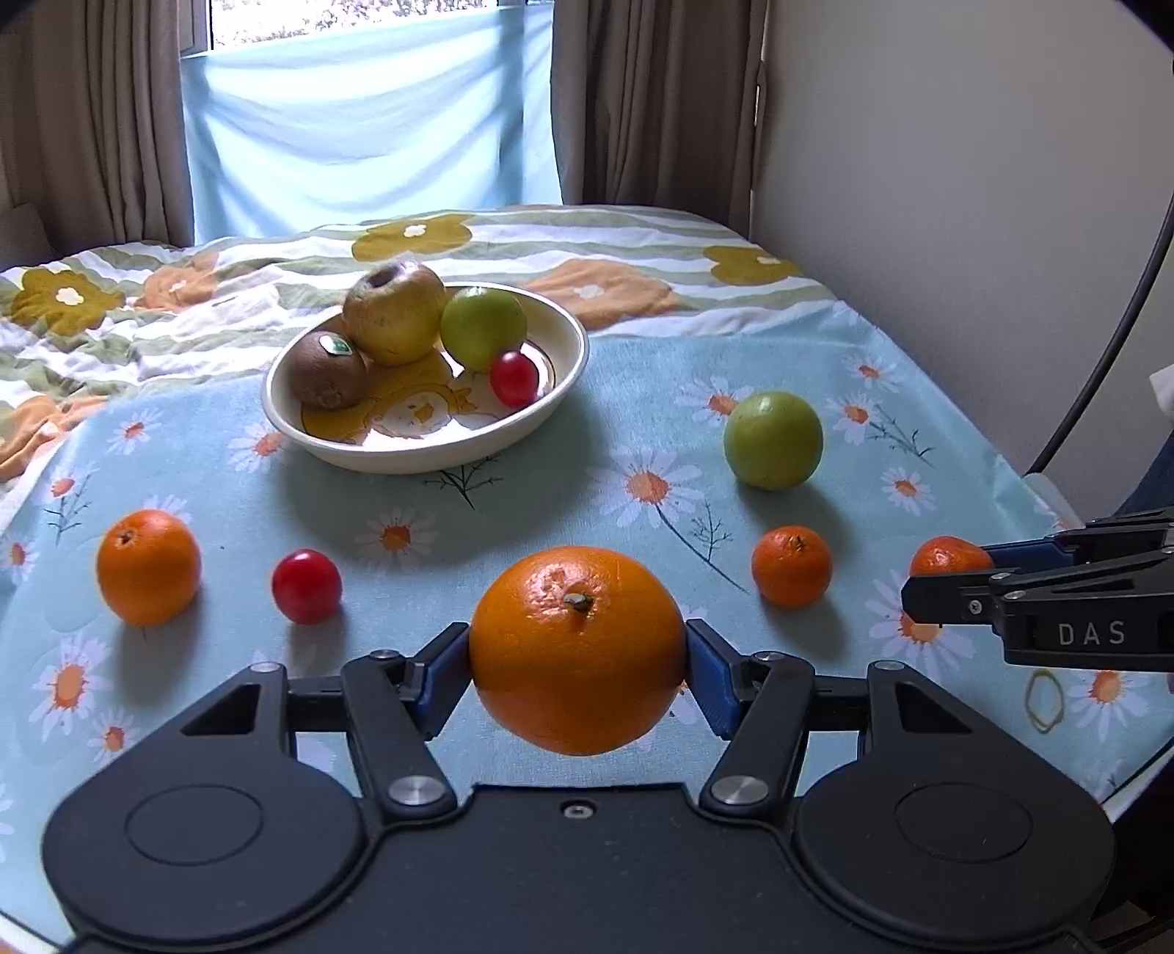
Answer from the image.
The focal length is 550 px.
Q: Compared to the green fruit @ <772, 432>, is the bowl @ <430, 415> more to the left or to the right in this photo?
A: Left.
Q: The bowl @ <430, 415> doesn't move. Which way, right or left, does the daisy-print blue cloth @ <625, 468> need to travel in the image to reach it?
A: Left.
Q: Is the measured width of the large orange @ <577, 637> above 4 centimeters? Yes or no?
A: Yes.
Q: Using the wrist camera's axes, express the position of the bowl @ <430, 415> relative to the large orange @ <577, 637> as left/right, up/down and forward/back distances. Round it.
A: 8 centimeters left, 8 centimeters up and 18 centimeters forward.
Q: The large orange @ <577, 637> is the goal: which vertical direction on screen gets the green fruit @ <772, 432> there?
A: Down.
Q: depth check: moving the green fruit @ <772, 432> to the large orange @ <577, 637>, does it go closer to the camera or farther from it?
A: Closer.
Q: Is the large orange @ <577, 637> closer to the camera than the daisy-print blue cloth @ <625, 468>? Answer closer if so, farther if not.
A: Closer.
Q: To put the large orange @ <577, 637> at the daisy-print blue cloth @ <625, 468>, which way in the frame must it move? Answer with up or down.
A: Up.
